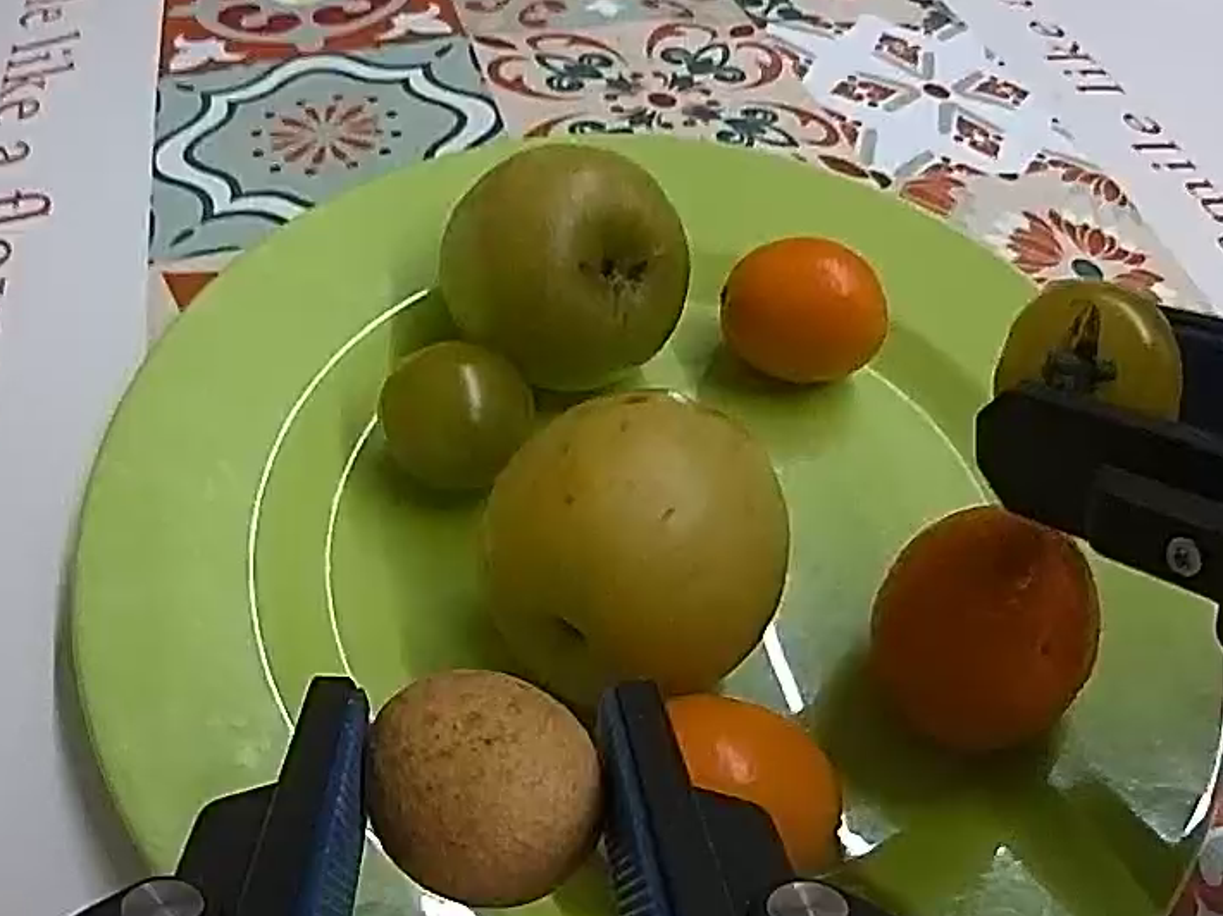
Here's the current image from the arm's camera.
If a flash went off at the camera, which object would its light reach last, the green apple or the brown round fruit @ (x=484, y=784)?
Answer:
the green apple
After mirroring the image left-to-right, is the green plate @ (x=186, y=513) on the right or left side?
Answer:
right
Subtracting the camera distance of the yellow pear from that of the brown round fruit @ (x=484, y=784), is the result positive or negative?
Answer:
negative
